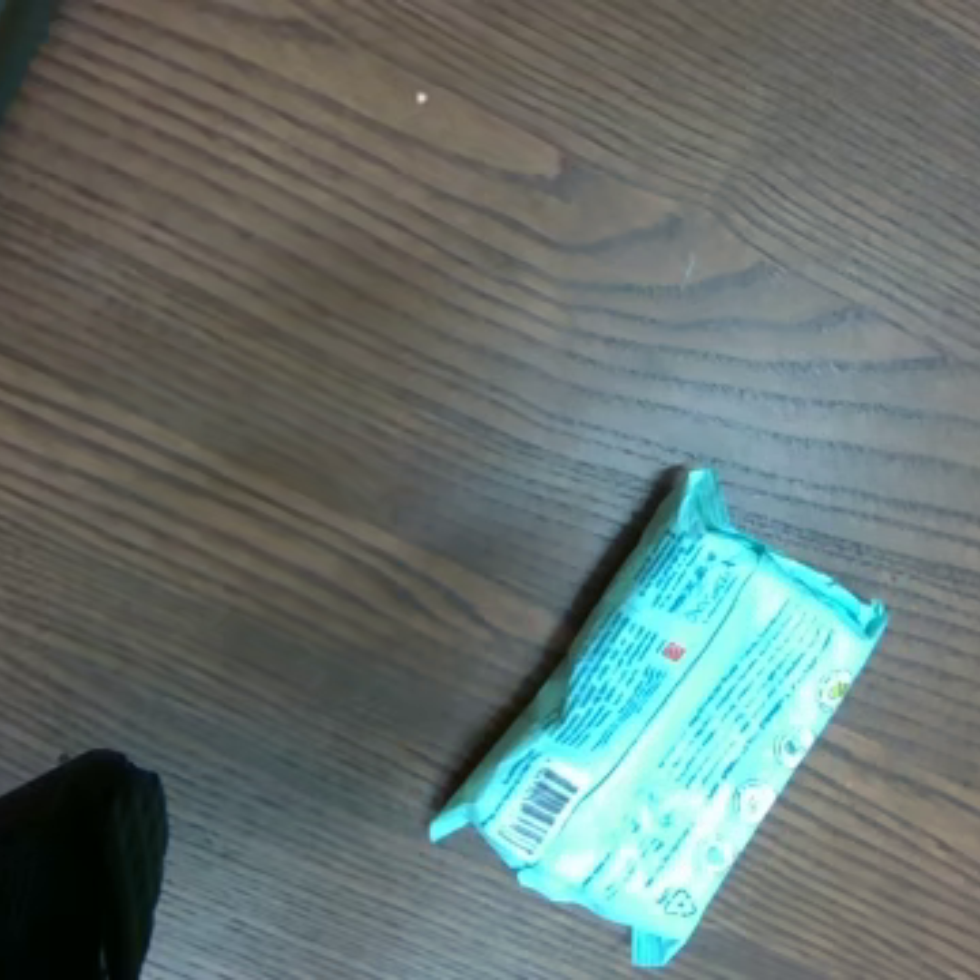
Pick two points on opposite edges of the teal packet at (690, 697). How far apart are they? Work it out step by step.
Physical size ~ 11.7 cm
Edge pixels: (548, 897), (788, 560)
Size in pixels = sqrt((788 - 548)**2 + (897 - 560)**2) = 414 px
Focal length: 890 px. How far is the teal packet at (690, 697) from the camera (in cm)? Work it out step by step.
Depth = focal length * physical size / size in pixels = 890 * 11.7 / 414 = 25.2 cm
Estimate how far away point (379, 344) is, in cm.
25.6
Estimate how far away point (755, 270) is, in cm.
26.8
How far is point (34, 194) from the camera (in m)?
0.24
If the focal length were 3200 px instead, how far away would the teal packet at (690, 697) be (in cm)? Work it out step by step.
Depth = focal length * physical size / size in pixels = 3200 * 11.7 / 414 = 90.4 cm
